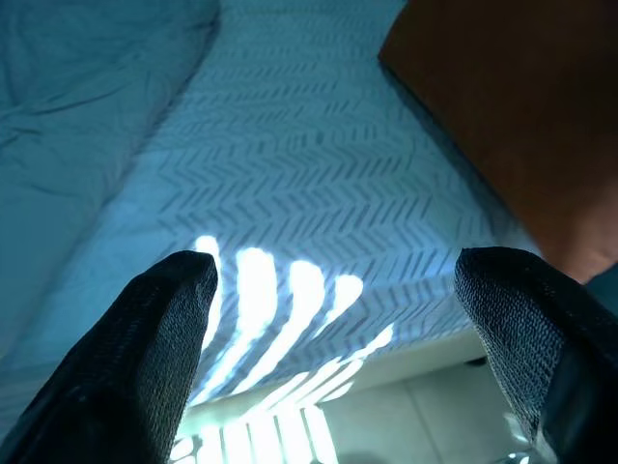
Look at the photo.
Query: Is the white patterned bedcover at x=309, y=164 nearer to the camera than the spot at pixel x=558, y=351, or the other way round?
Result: the spot at pixel x=558, y=351
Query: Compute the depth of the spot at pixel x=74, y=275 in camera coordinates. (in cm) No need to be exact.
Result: 36 cm
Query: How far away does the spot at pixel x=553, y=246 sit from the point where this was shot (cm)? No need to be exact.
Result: 42 cm
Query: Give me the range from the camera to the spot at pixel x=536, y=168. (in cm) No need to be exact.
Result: 43 cm
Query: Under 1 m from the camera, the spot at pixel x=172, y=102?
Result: yep
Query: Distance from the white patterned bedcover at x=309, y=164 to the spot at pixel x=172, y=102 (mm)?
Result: 238 mm
